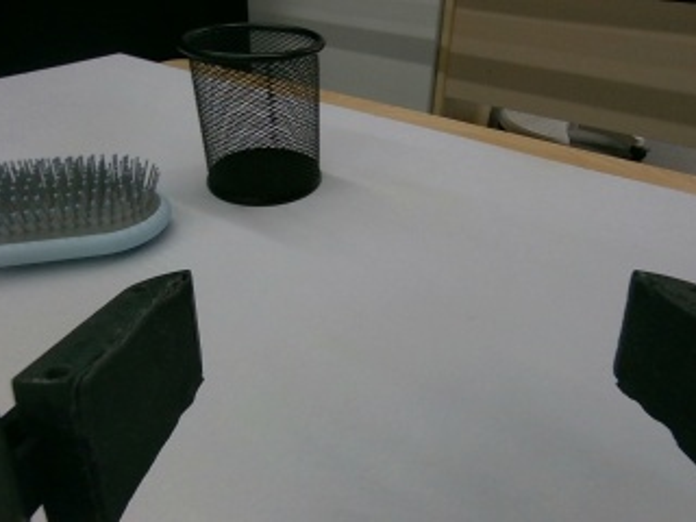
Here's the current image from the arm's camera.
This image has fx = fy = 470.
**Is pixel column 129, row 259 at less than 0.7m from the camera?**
Yes.

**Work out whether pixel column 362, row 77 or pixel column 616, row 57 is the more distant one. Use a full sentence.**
Between pixel column 362, row 77 and pixel column 616, row 57, the one lying at greater depth is pixel column 362, row 77.

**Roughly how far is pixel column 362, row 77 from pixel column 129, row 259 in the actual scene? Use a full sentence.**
A string stretched from pixel column 362, row 77 to pixel column 129, row 259 would measure 1.440m.

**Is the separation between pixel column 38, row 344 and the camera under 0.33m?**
Yes.

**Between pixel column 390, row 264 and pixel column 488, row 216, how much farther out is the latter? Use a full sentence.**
Pixel column 488, row 216 is farther from the camera than pixel column 390, row 264 by 0.046m.

